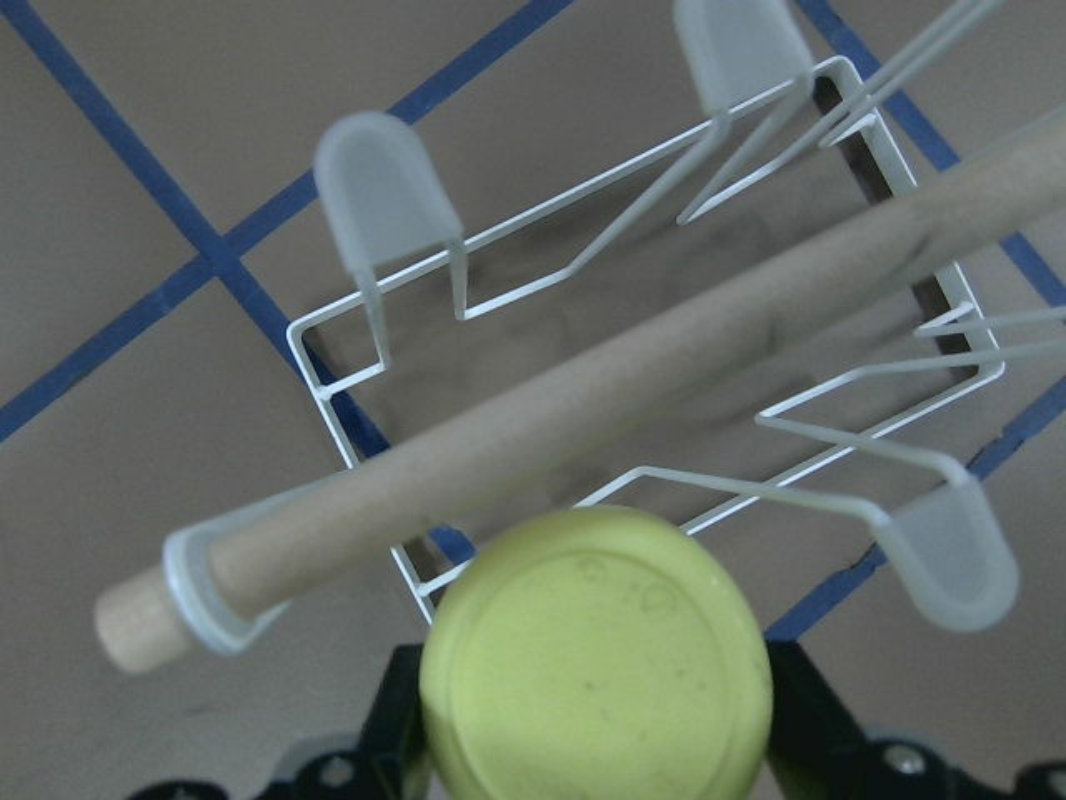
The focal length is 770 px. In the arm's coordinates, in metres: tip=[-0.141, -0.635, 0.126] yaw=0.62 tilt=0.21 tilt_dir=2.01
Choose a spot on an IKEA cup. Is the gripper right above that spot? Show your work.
IKEA cup: pixel (595, 659)
Spot straight below the gripper: (593, 678)
Gap right in the picture: about -0.002 m
Gap up in the picture: about 0.010 m
Picture right, in the arm's axes = (cos(yaw), sin(yaw)) = (cos(0.62), sin(0.62)) = (0.814, 0.581)
Picture up, in the arm's axes = (-sin(yaw), cos(yaw)) = (-0.581, 0.814)
Move = gap right * picture right + gap up * picture up = -0.002 * (0.814, 0.581) + 0.010 * (-0.581, 0.814) = (-0.007, 0.007) m
Goal = tip + move = (-0.141, -0.635) + (-0.007, 0.007) = (-0.148, -0.628) m
Length of the move = sqrt((-0.007)^2 + 0.007^2) = 0.010 m
Lined up (within 0.02 m)? 0.010 < 0.02, so yes
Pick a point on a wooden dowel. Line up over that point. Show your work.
Wooden dowel: pixel (667, 342)
Spot straight below the gripper: (593, 678)
Gap right in the picture: about 0.006 m
Gap up in the picture: about 0.061 m
Picture right, in the arm's axes = (cos(yaw), sin(yaw)) = (cos(0.62), sin(0.62)) = (0.814, 0.581)
Picture up, in the arm's axes = (-sin(yaw), cos(yaw)) = (-0.581, 0.814)
Move = gap right * picture right + gap up * picture up = 0.006 * (0.814, 0.581) + 0.061 * (-0.581, 0.814) = (-0.031, 0.053) m
Goal = tip + move = (-0.141, -0.635) + (-0.031, 0.053) = (-0.172, -0.582) m
Length of the move = sqrt((-0.031)^2 + 0.053^2) = 0.061 m
Lined up already (within 0.02 m)? 0.061 >= 0.02, so no
